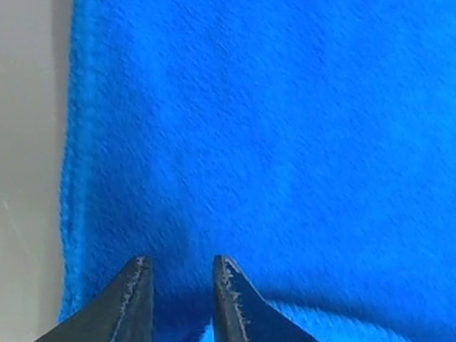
the blue cloth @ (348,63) side relative to gripper (left/right) = right
the blue cloth forward separation from the gripper tips along the approach axis = 2.2 inches
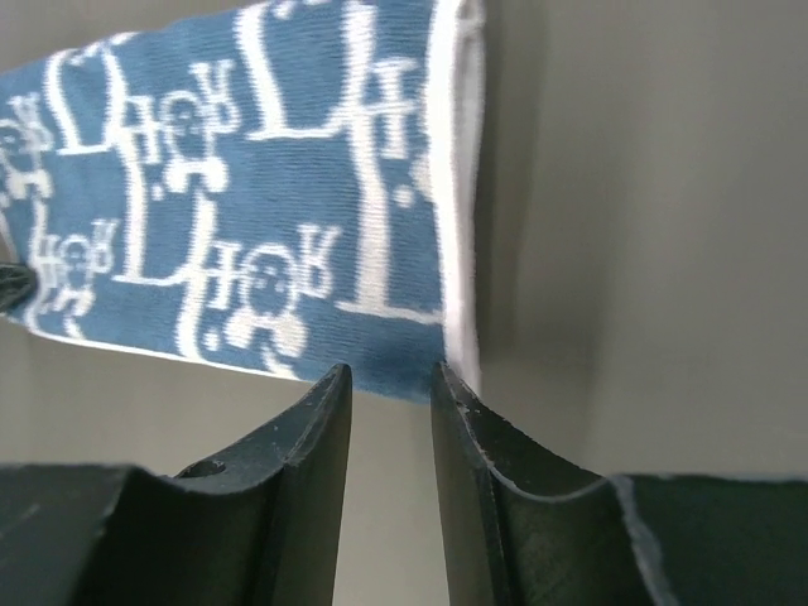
the towel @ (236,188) side relative to gripper (left/right) = left
the towel forward separation from the gripper tips along the approach axis = 2.5 inches
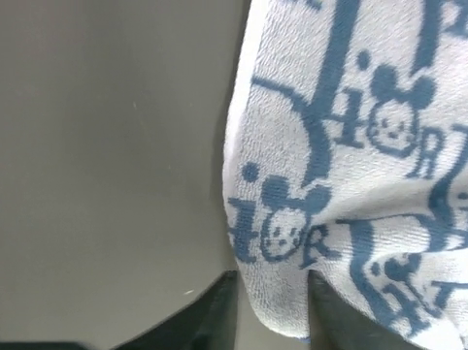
the cloth @ (401,138) side relative to gripper (left/right) = right
the cloth @ (401,138) forward separation from the gripper tips along the approach axis = 2.4 inches
